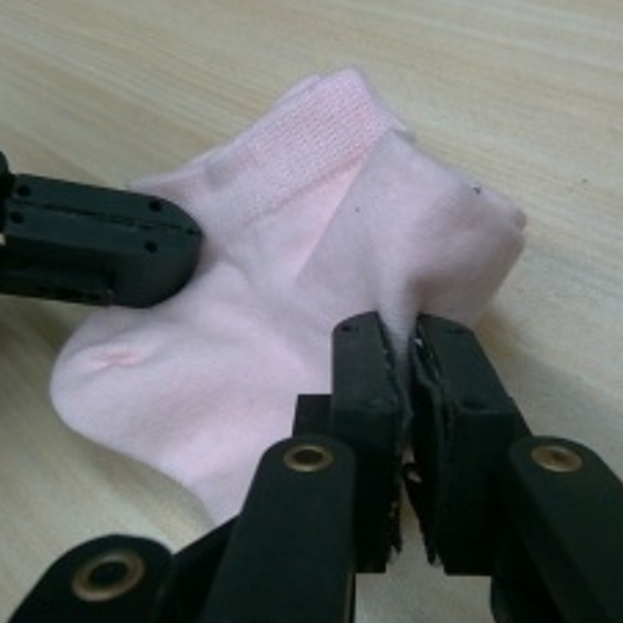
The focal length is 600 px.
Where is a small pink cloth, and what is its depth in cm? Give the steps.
Location: (354, 230)
Edge pixels: (81, 432), (423, 154)
Apparent size = √((423 - 81)² + (432 - 154)²) = 441 px
Real size ≈ 7.5 cm
Distance from the camera = focal length × real size / apparent size = 600 × 7.5 / 441 = 10.2 cm
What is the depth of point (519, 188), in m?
0.143
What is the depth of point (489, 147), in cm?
14.9
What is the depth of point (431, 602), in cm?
11.4
